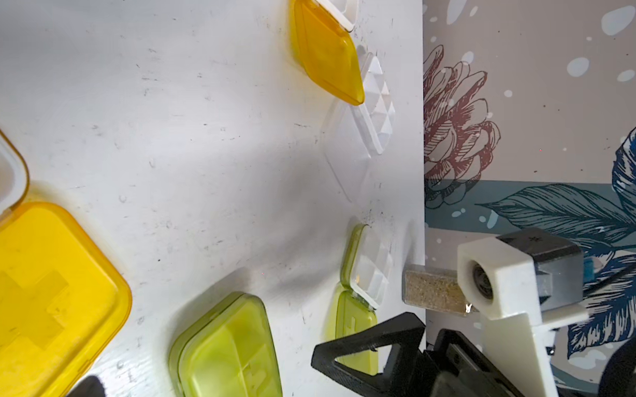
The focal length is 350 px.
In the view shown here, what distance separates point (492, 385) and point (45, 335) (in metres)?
0.227

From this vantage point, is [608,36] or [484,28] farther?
[484,28]

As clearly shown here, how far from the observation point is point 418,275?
543 millimetres

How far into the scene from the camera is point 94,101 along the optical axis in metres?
0.151

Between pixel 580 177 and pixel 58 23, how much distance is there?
0.639 meters

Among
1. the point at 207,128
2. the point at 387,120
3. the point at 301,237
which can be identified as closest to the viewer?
the point at 207,128

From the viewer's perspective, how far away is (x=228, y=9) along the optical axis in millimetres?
223

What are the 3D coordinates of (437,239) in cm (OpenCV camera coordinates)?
(21.4, 7.0, 68.9)

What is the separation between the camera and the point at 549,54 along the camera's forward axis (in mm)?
559

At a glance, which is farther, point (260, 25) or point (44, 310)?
point (260, 25)

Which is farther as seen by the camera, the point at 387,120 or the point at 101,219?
the point at 387,120

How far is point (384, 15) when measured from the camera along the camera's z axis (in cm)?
45.2

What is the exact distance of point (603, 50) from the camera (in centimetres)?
52.6

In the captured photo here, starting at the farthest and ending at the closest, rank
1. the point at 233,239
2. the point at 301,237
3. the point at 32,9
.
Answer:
the point at 301,237
the point at 233,239
the point at 32,9

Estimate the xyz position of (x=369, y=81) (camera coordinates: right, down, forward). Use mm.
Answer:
(50, -116, 379)

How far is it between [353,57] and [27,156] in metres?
0.290

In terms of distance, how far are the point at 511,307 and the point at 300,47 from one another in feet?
0.718

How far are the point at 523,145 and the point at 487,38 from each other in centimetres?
16.9

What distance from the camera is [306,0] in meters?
0.287

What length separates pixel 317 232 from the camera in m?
0.333

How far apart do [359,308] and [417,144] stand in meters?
0.290

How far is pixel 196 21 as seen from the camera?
0.661ft

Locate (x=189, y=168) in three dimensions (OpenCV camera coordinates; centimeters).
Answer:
(-7.8, -1.7, 20.1)
